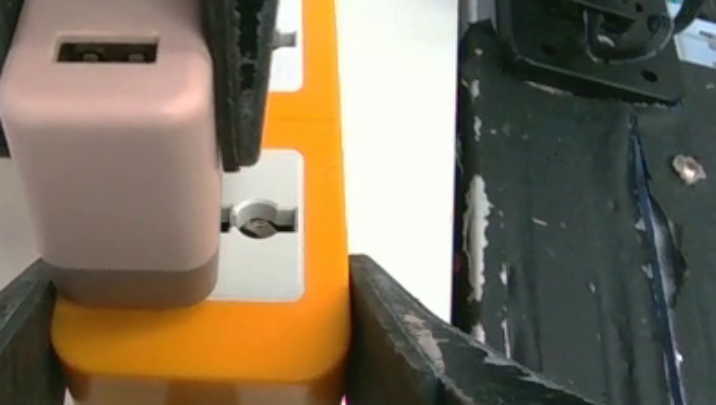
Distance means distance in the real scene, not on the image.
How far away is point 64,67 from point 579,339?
0.197 metres

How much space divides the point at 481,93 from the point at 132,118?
0.225 metres

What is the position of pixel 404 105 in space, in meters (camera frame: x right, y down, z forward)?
(0.015, -0.034, 0.284)

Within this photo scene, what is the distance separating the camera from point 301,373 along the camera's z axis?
0.120m

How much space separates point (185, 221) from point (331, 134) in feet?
0.173

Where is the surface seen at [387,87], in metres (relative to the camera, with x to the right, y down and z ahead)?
(0.009, -0.041, 0.286)

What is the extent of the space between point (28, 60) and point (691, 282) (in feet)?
0.776

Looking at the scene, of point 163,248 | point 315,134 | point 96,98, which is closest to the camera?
point 96,98

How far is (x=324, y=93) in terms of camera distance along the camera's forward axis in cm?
15.5

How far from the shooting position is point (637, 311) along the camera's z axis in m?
0.260

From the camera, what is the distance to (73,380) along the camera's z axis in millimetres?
119

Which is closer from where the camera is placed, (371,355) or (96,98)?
(96,98)

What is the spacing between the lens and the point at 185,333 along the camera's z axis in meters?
0.119

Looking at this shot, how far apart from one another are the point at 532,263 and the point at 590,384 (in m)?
0.040

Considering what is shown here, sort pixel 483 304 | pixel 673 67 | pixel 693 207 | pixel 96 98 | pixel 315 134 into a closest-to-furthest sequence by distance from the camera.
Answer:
pixel 96 98, pixel 315 134, pixel 483 304, pixel 693 207, pixel 673 67

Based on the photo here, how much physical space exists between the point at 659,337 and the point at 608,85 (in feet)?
0.326

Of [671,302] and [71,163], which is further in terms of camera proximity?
[671,302]

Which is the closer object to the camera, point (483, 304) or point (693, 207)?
point (483, 304)

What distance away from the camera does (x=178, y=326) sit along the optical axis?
0.120 meters

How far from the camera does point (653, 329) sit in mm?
258

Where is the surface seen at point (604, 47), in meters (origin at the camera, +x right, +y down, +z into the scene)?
(0.092, -0.060, 0.319)

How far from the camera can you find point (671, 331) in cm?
25.7

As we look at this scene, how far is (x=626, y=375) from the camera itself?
0.807 feet
